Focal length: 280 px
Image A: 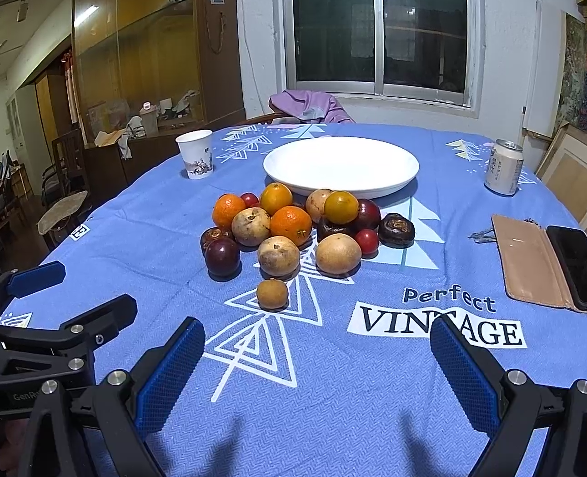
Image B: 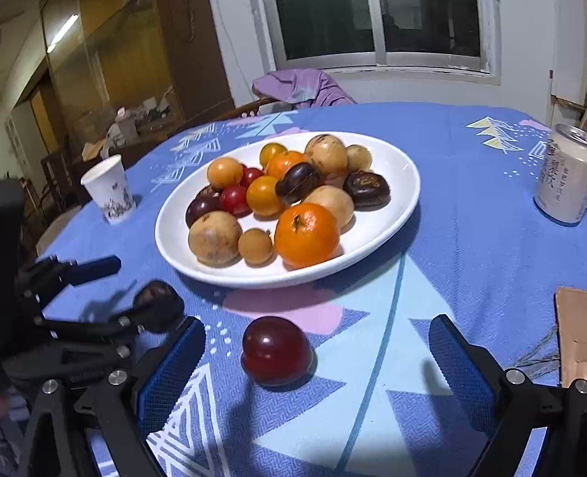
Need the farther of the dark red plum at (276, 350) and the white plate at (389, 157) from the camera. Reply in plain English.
Given the dark red plum at (276, 350) and the white plate at (389, 157), the farther one from the lens is the white plate.
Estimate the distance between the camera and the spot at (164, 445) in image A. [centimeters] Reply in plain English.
The distance from the camera to the spot at (164, 445) in image A is 14.1 centimetres.
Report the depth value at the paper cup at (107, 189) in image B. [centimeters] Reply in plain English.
The camera's distance to the paper cup at (107, 189) in image B comes out to 32.9 centimetres.
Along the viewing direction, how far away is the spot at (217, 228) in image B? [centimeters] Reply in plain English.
The camera is separated from the spot at (217, 228) in image B by 21.1 centimetres.
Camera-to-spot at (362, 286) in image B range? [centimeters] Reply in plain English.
The spot at (362, 286) in image B lies at roughly 19.4 centimetres from the camera.
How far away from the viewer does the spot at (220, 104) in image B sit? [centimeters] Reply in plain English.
The depth of the spot at (220, 104) in image B is 132.5 centimetres.
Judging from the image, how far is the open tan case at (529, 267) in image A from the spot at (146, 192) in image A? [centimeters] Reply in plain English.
A straight line from the open tan case at (529, 267) in image A to the spot at (146, 192) in image A would be 61.7 centimetres long.
